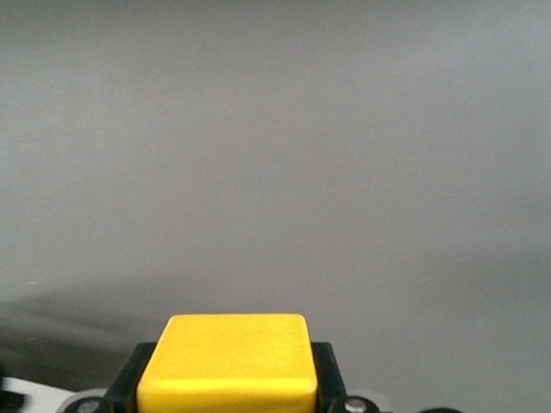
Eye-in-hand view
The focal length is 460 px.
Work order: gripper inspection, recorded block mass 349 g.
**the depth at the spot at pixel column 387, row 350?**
The spot at pixel column 387, row 350 sits 0.508 metres from the camera.

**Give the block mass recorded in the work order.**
The recorded block mass is 349 g.

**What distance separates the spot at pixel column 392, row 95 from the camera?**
By my estimate, the spot at pixel column 392, row 95 is 0.465 metres from the camera.

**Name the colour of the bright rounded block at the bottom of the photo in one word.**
Yellow

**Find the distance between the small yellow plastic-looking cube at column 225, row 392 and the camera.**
Seen from the camera, the small yellow plastic-looking cube at column 225, row 392 lies at a depth of 0.123 metres.

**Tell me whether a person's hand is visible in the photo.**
No, no hand is visible.

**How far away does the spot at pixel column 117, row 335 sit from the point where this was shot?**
The depth at the spot at pixel column 117, row 335 is 0.514 metres.

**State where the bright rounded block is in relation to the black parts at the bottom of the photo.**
Between the black parts.

